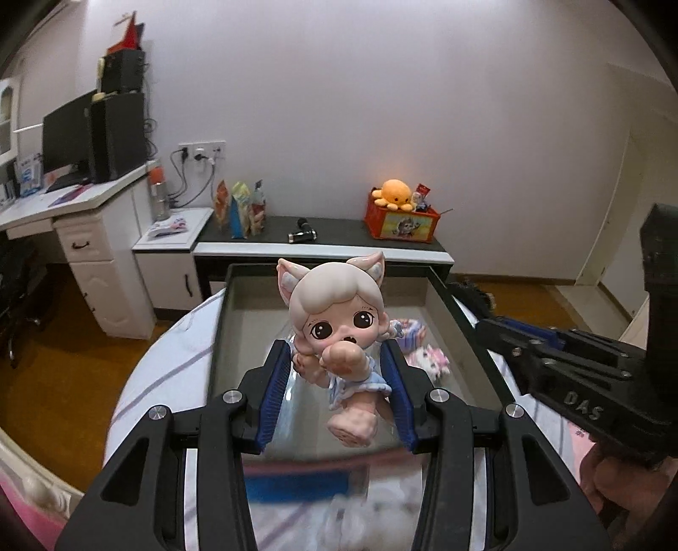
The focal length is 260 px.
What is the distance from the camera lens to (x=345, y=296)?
93 millimetres

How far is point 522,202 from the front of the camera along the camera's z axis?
1.41m

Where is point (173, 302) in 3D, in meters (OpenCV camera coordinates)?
(-0.758, 0.113, 1.072)

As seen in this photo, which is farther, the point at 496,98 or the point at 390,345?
the point at 496,98

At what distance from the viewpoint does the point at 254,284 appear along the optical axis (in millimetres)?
323

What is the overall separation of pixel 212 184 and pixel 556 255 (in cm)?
276.5

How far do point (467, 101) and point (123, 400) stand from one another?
64.66 inches

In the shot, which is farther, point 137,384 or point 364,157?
point 364,157

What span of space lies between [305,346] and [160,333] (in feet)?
4.24

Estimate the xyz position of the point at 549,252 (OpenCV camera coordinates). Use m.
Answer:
(1.936, -0.234, 1.730)

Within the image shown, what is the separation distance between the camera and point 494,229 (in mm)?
1524

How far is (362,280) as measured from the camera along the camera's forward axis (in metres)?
0.10

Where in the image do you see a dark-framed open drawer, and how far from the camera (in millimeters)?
[254, 268], 314 millimeters

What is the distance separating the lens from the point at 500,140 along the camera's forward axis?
114.6 cm

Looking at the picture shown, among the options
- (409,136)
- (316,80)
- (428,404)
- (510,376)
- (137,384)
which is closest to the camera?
(428,404)

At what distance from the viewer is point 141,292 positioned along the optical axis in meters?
0.96

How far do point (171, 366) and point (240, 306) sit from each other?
12.0 cm

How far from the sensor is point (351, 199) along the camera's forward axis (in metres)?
1.30
